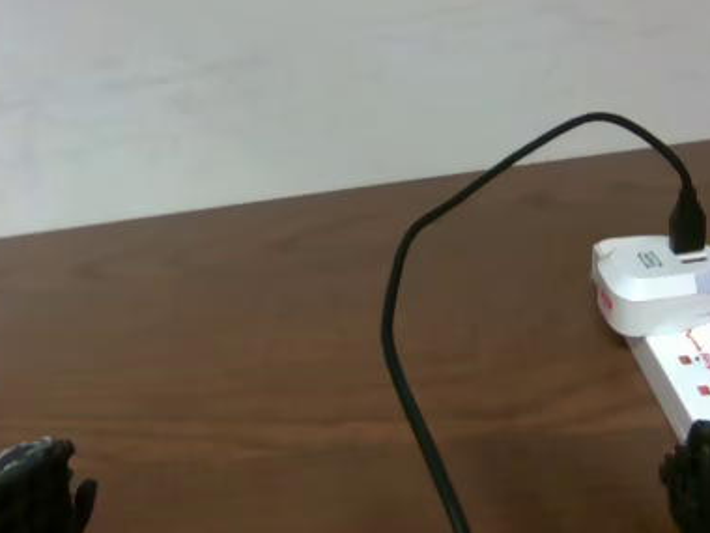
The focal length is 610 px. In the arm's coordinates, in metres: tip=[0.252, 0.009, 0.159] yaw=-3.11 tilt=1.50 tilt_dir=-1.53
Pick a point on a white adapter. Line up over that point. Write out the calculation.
White adapter: pixel (667, 281)
Spot straight below the gripper: below the image
Error right in the image ≈ 0.146 m
Error up in the image ≈ 0.212 m
Image right, in the arm's axes = (cos(yaw), sin(yaw)) = (cos(-3.11), sin(-3.11)) = (-1.000, -0.032)
Image up, in the arm's axes = (-sin(yaw), cos(yaw)) = (0.032, -1.000)
Move = error right × image right + error up × image up = 0.146 × (-1.000, -0.032) + 0.212 × (0.032, -1.000) = (-0.139, -0.217) m
Goal = tip + move = (0.252, 0.009) + (-0.139, -0.217) = (0.113, -0.208) m
Length of the move = √((-0.139)² + (-0.217)²) = 0.258 m
Lined up before moving (within 0.02 m)? 0.258 ≥ 0.02, so no
